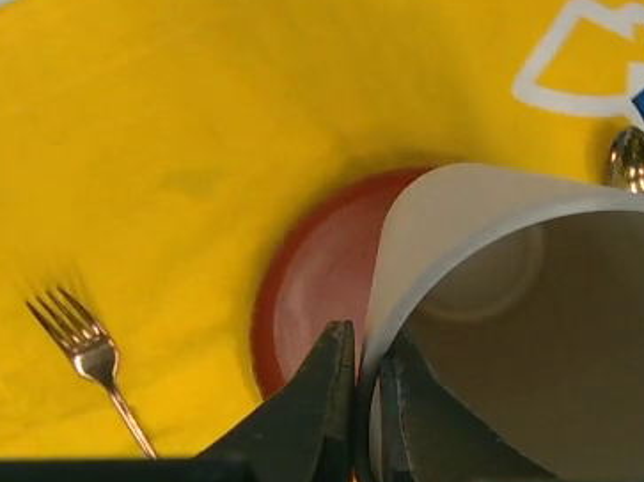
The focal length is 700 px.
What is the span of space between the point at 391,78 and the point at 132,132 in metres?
0.132

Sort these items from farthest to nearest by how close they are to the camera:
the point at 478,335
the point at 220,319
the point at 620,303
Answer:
the point at 220,319, the point at 478,335, the point at 620,303

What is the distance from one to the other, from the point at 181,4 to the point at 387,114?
114 mm

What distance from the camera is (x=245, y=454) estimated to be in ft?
0.261

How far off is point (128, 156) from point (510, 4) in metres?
0.210

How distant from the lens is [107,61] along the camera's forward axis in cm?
33.9

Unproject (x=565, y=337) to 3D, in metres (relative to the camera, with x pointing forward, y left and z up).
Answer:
(0.205, -0.074, -0.029)

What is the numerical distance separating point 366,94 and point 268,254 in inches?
3.81

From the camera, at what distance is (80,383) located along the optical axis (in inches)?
14.41

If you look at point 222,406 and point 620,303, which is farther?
point 222,406

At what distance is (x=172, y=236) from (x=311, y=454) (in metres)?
0.290

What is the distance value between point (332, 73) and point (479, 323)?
165 millimetres

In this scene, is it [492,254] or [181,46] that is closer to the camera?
[492,254]

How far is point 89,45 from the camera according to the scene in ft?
1.105

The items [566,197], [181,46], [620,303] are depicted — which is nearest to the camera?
[566,197]

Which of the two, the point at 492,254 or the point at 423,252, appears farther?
the point at 492,254

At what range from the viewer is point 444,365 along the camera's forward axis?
0.734 feet

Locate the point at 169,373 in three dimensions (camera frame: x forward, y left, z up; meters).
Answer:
(0.370, 0.080, -0.070)

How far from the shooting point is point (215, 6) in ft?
1.115

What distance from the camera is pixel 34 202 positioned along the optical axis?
347 millimetres

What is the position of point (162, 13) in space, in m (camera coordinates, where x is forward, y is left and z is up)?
(0.338, 0.076, 0.110)

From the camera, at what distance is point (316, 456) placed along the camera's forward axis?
7.8cm

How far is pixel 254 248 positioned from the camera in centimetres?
36.3
